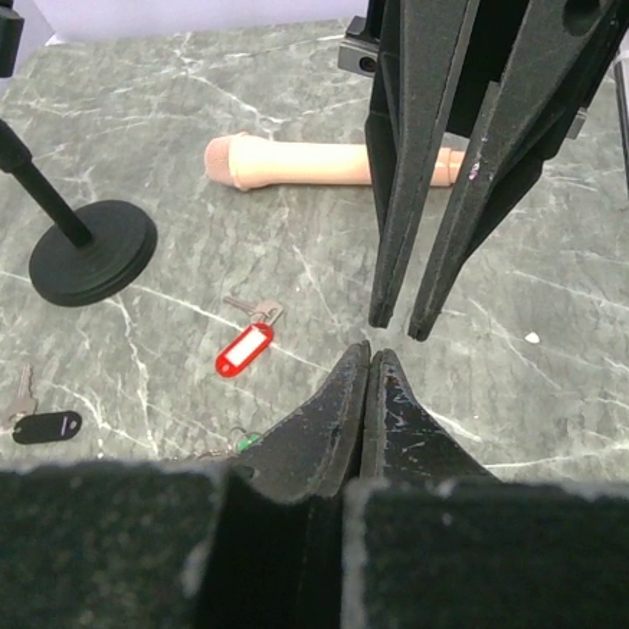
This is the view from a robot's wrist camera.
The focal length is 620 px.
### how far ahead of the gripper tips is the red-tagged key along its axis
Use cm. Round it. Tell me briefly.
The along-axis distance from the fingertips to the red-tagged key works out to 18 cm.

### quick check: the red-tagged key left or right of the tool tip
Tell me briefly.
Relative to my fingers, the red-tagged key is on my left.

